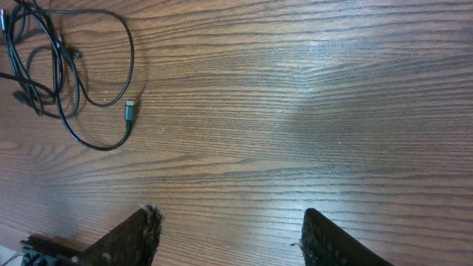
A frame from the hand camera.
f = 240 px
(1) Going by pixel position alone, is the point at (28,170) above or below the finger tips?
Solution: The point at (28,170) appears above the finger tips in the 2D image.
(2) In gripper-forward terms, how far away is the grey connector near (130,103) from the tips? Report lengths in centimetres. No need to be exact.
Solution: About 21 cm.
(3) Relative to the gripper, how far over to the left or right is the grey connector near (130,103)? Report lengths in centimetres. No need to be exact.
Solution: Close to 13 cm to the left.
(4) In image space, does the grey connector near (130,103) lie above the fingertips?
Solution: Yes.
